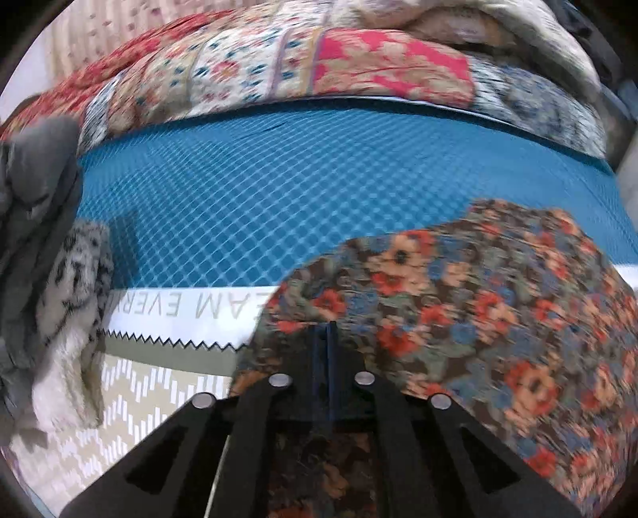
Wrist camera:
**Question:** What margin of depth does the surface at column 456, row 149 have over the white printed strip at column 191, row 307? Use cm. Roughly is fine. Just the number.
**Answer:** 8

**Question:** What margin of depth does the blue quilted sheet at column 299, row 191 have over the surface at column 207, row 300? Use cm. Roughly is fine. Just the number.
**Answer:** 5

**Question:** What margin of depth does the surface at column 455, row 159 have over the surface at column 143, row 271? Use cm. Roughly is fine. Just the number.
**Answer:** 5

